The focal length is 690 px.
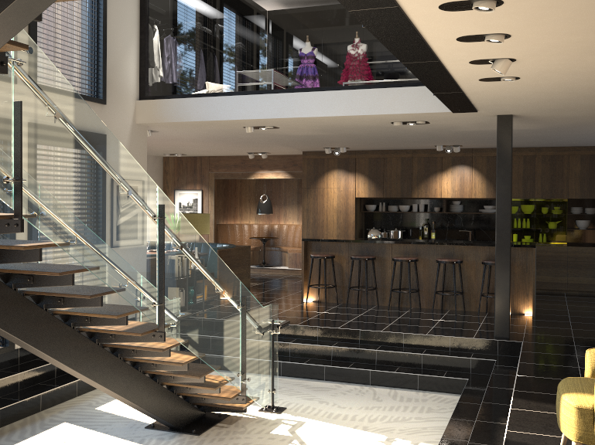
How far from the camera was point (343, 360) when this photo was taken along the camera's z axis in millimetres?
8553

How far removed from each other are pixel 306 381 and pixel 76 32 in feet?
17.1

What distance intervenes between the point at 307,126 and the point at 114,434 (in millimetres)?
5026

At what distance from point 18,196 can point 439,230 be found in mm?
11375

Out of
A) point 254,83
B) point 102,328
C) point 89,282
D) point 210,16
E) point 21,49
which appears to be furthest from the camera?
point 210,16

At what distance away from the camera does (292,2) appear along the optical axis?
33281 millimetres

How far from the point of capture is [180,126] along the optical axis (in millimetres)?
9802

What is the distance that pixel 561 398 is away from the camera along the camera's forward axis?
4.08 meters

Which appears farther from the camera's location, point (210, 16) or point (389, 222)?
point (210, 16)

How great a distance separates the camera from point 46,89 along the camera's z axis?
3920 millimetres

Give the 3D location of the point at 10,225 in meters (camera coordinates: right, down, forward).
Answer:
(-1.54, 0.01, 3.69)

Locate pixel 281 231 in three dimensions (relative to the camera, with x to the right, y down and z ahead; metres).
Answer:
(-0.39, 0.21, 16.63)

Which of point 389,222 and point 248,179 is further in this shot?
point 248,179

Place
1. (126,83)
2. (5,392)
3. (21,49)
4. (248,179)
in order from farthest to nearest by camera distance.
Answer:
1. (248,179)
2. (126,83)
3. (5,392)
4. (21,49)

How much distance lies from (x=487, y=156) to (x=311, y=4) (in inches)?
881

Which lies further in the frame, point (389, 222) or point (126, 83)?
point (389, 222)

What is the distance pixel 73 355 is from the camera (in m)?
4.99

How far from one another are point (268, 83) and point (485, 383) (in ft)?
70.2

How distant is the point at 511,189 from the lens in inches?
324

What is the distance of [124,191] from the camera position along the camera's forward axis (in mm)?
4658

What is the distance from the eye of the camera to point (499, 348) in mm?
8167

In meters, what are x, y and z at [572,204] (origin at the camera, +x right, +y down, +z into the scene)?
(5.31, -0.35, 13.27)

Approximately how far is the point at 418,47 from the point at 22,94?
2.56m
